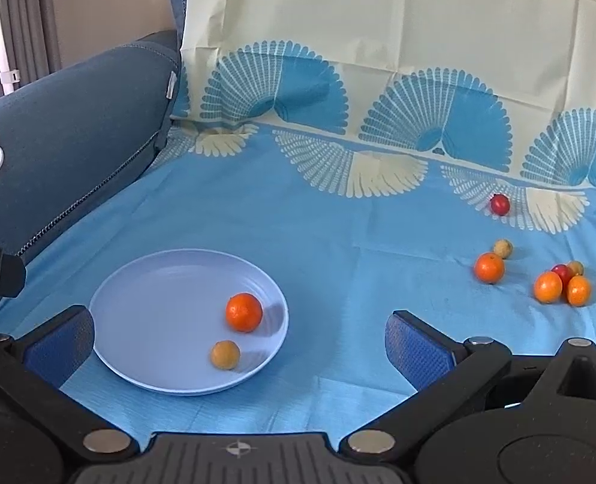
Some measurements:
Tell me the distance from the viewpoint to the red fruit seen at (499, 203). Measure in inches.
Roughly 24.6 inches.

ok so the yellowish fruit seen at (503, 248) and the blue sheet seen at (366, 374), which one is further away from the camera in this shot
The yellowish fruit.

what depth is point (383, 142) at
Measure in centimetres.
Roughly 74.7 centimetres.

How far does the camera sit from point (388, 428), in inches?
Roughly 2.6 inches.

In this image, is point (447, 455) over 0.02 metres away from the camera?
Yes.

